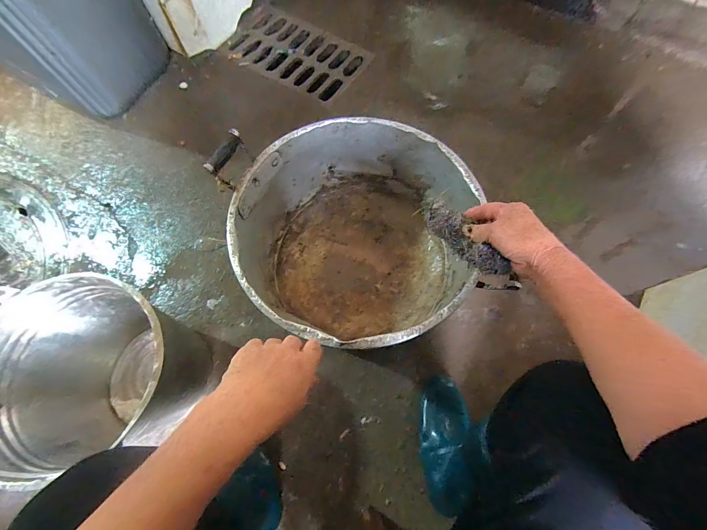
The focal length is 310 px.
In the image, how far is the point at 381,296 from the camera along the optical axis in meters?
0.770

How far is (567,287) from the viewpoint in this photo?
1.029ft

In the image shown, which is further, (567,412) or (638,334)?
(567,412)

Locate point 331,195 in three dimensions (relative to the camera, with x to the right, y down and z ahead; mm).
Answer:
(-57, -184, 829)

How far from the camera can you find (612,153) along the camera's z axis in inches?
36.04

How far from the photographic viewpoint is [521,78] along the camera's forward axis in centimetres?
113.2

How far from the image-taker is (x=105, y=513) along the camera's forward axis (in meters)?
0.222

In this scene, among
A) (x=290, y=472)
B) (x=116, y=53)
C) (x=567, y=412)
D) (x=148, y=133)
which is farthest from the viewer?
(x=148, y=133)

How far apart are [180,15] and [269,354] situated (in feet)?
3.754

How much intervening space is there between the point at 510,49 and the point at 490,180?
1.910 feet

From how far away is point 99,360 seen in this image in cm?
67.6

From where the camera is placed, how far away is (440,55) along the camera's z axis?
1.136 meters

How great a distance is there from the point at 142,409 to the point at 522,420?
0.501 metres

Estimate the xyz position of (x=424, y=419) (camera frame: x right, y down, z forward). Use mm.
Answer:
(144, 313, 637)

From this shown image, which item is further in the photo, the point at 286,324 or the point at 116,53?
the point at 116,53

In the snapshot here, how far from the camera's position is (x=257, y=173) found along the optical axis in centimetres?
60.7

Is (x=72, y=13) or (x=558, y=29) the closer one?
(x=72, y=13)

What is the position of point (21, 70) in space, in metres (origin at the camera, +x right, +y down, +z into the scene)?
(-0.922, -0.540, 0.874)

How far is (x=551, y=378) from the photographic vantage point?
13.14 inches

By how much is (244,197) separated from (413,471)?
64.1cm

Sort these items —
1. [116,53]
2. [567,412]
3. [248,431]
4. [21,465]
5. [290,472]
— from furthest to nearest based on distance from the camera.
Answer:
[116,53] → [290,472] → [21,465] → [567,412] → [248,431]

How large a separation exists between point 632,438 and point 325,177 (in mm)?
694

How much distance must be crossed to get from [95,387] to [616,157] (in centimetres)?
144.9
